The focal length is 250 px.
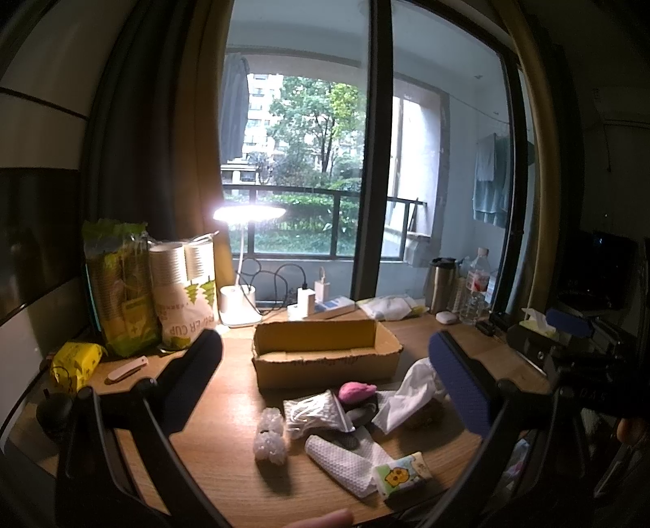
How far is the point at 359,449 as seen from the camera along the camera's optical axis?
0.26 meters

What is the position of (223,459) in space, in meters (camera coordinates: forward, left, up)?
(0.222, 0.126, -0.251)

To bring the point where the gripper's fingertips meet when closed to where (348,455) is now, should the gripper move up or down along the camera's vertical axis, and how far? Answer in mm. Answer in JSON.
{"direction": "down", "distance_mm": 209}

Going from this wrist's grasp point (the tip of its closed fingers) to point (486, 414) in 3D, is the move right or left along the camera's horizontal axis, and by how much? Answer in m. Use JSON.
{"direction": "right", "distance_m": 0.056}

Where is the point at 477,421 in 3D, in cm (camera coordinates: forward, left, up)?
(6.3, -5.6, -5.8)

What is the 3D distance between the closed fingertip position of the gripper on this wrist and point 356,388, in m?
0.25

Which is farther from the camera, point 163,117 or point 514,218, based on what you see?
point 514,218

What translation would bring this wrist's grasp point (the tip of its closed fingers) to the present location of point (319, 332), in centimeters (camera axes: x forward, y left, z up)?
(37.1, 0.6, -11.0)

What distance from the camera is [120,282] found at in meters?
0.34

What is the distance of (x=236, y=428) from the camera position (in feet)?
0.92

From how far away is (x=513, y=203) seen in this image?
3.127 ft

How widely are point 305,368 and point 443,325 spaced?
0.46 metres

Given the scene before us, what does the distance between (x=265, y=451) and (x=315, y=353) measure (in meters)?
0.28

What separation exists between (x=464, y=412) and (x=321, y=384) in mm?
358

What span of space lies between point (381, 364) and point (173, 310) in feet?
1.31

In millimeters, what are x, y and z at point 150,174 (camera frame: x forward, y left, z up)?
(462, 407, 207)

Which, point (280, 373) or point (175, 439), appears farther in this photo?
point (280, 373)

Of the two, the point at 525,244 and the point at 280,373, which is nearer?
the point at 280,373

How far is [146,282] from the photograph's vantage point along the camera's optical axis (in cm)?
39.5

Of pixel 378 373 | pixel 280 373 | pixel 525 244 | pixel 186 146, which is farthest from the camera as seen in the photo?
pixel 525 244

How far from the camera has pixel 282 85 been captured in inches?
28.91

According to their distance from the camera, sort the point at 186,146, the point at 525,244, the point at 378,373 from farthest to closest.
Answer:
1. the point at 525,244
2. the point at 186,146
3. the point at 378,373

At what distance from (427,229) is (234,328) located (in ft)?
7.32

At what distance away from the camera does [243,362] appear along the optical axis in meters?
0.44

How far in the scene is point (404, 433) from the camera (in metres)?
0.29

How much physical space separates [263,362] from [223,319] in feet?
0.89

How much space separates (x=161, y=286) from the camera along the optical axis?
397 millimetres
